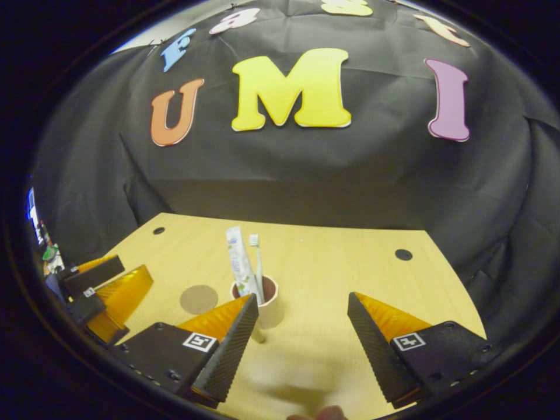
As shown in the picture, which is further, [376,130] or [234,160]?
[234,160]

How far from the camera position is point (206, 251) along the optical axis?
51.1 cm

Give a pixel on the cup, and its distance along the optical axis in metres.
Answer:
(268,303), 0.243 metres

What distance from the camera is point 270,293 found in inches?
11.45

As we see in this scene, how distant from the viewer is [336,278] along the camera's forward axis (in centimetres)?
38.9

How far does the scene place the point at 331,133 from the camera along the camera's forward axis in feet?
1.444

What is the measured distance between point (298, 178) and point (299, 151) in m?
0.087

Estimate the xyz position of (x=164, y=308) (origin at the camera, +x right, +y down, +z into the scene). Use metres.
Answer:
(-0.272, 0.242, 0.303)

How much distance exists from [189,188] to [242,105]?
39.2 cm

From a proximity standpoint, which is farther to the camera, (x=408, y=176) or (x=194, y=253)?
(x=194, y=253)

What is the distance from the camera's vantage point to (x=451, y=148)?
326 millimetres

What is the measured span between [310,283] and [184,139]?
666mm

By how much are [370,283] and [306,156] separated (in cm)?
40.4

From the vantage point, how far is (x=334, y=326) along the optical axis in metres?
0.267

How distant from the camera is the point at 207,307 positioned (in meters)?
0.324

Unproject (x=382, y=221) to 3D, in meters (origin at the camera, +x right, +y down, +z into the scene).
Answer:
(0.335, 0.043, 0.544)

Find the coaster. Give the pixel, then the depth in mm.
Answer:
(198, 298), 344 mm

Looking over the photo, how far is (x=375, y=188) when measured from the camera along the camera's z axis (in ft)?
1.578
